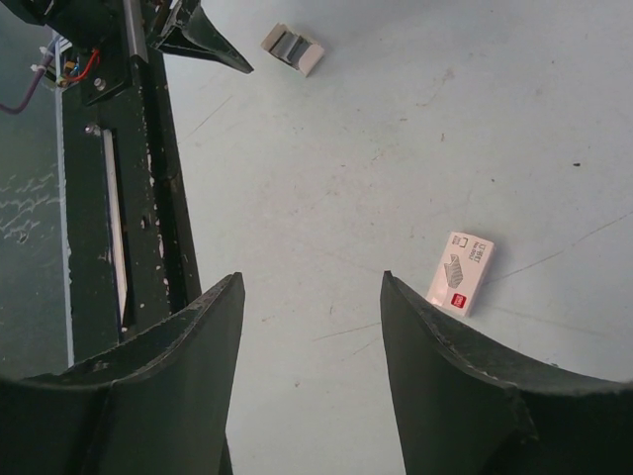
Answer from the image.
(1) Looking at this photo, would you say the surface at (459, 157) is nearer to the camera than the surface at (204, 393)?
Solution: nope
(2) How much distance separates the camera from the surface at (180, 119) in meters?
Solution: 0.452 m
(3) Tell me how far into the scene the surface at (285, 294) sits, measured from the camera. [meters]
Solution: 0.357 m
